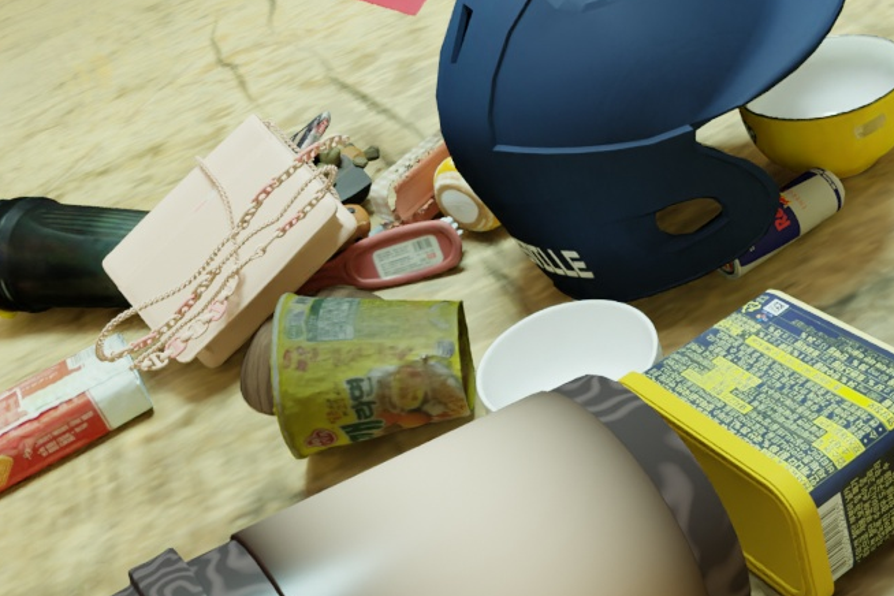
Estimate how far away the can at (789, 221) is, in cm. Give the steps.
Endpoints: (720, 270), (842, 185)
Actual size ~ 9.4 cm
Apparent size = sqrt((842 - 720)**2 + (270 - 185)**2) = 149 px
Focal length ~ 1250 px
Depth = focal length * actual size / apparent size = 1250 * 9.4 / 149 = 78.9 cm
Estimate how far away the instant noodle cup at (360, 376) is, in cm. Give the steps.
Endpoints: (271, 376), (472, 376)
Actual size ~ 12.0 cm
Apparent size = 472 - 271 = 201 px
Depth = focal length * actual size / apparent size = 1250 * 12.0 / 201 = 74.6 cm
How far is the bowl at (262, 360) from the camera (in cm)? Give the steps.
Endpoints: (353, 287), (247, 405)
Actual size ~ 10.7 cm
Apparent size = sqrt((353 - 247)**2 + (405 - 287)**2) = 159 px
Depth = focal length * actual size / apparent size = 1250 * 10.7 / 159 = 84.1 cm
